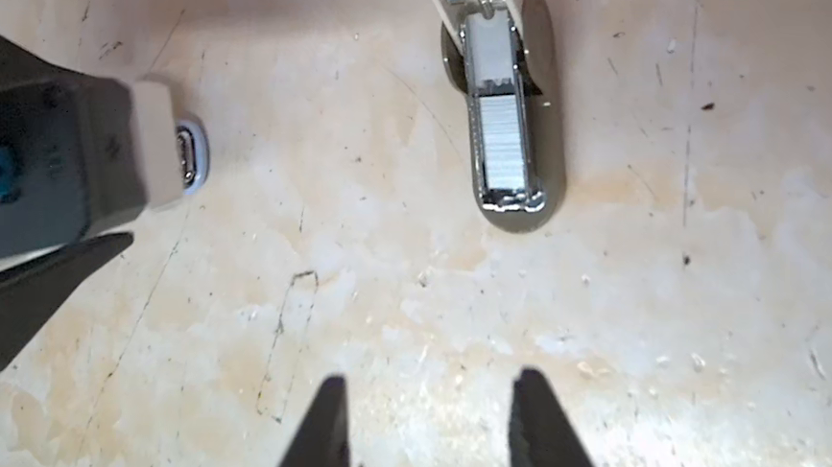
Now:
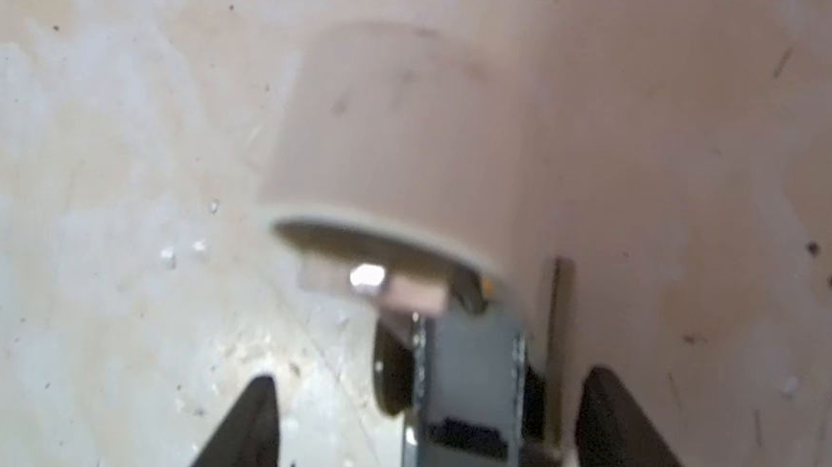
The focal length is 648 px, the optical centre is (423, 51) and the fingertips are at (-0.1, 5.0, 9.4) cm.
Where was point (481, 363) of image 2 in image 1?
[496, 44]
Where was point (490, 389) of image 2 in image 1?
[503, 57]
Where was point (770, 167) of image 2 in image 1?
out of view
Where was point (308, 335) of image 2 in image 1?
[415, 94]
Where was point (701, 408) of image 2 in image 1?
[628, 73]
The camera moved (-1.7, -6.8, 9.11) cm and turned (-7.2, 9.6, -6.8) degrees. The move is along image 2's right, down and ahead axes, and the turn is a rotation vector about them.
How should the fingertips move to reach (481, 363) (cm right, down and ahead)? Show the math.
Match in image 1: (496, 44)
Lens distortion: small
With the camera's turn undone = (496, 44) rotated by (7.2, -9.6, 6.8) degrees = (393, -35)
Parallax in y = -35 - 363 = -398 px
Pixels from centre = -35 - 51 = -86 px
Depth = (focal length × move down - pixels from centre × move ahead) / parallax = (648 × (-6.8) - (-86) × 9.11) / (-398) = (-4406.4 - (-783.46)) / (-398) = -3622.94 / (-398) = 9.1 cm
Right of the camera ≈ 0.8 cm
Down from the camera ≈ 4.1 cm
From the fingertips = (right, down, depth) - fingertips = (0.8, 4.1, 9.1) - (-0.1, 5.0, 9.4) = (0.9, -0.9, -0.3) cm
Would closing now pinch that exact spot? yes
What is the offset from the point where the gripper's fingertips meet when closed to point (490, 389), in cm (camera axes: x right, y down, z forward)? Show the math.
Match in image 1: (503, 57)
Lens distortion: small
With the camera's turn undone = (503, 57) rotated by (7.2, -9.6, 6.8) degrees = (398, -22)
Parallax in y = -22 - 389 = -411 px
Pixels from centre = -22 - 51 = -73 px
Depth = (focal length × move down - pixels from centre × move ahead) / parallax = (648 × (-6.8) - (-73) × 9.11) / (-411) = (-4406.4 - (-665.03)) / (-411) = -3741.37 / (-411) = 9.1 cm
Right of the camera ≈ 0.9 cm
Down from the camera ≈ 4.5 cm
From the fingertips = (right, down, depth) - fingertips = (0.9, 4.5, 9.1) - (-0.1, 5.0, 9.4) = (1.0, -0.5, -0.3) cm
Would closing now pinch that exact spot? yes
